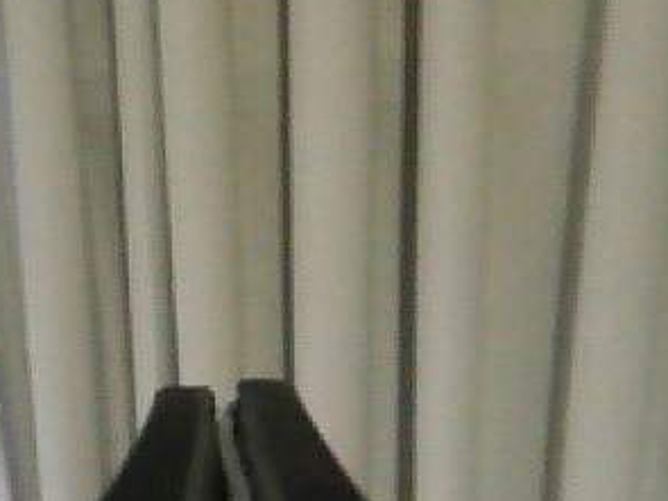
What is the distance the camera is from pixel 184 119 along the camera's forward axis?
913 millimetres

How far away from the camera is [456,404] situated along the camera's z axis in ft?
3.39

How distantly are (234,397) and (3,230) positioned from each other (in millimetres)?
916

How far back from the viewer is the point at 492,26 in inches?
36.70

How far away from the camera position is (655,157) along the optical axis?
975 millimetres

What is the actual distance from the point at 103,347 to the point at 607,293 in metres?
0.46

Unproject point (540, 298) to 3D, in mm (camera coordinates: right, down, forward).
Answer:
(186, 42, 1048)

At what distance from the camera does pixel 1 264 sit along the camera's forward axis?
3.238 ft

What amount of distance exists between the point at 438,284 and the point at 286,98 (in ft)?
0.69

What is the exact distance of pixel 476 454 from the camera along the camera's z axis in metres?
1.07

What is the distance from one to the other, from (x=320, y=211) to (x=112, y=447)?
32.0 centimetres

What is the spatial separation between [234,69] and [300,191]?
0.389ft

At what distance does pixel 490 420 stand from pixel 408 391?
7.8 cm

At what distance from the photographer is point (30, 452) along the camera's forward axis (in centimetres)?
103.7

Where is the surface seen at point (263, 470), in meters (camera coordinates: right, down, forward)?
(-0.006, 0.018, 0.095)

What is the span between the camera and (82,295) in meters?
0.99

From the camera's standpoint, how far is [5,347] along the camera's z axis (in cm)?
100.6

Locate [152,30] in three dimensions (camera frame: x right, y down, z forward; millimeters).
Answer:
(-147, -180, 899)

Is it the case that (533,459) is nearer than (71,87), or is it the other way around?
(71,87)
